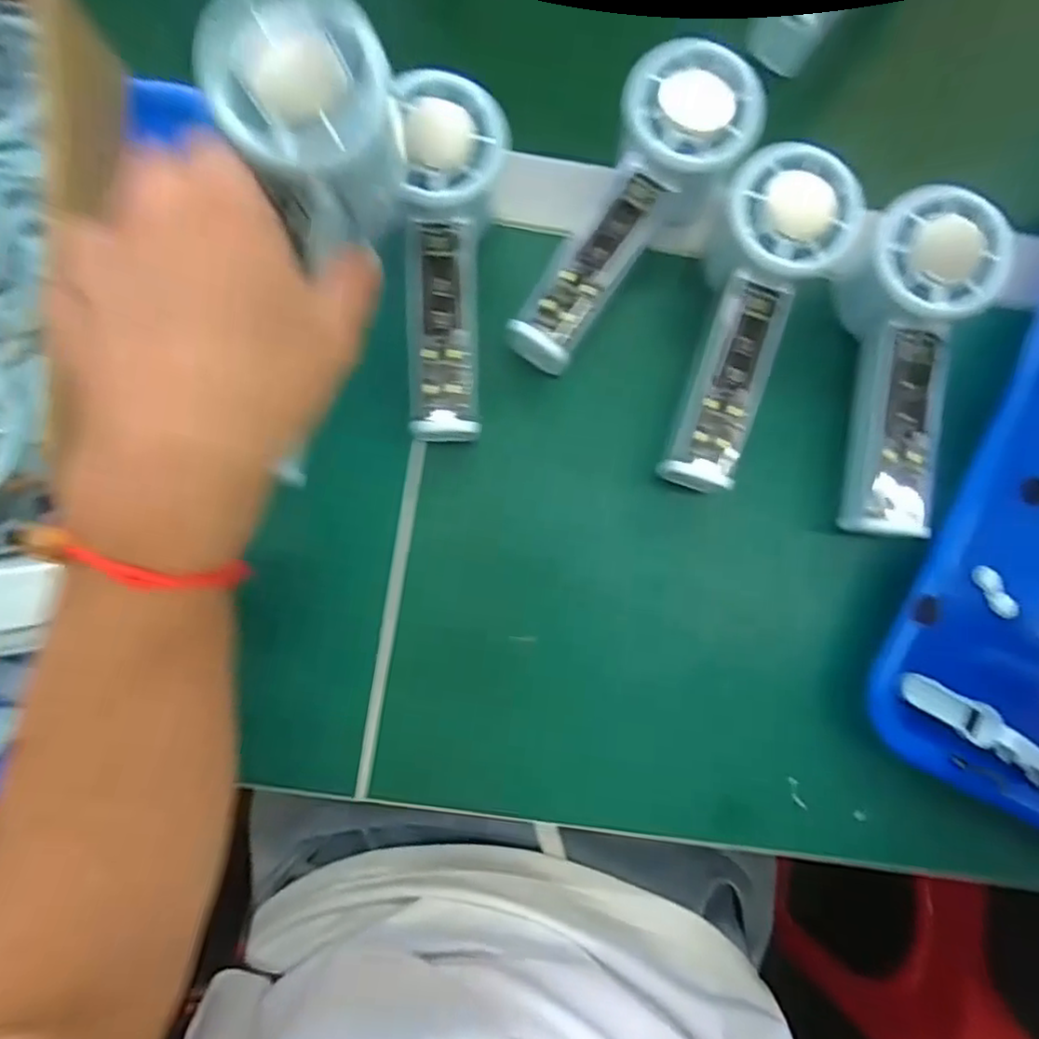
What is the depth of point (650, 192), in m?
0.279
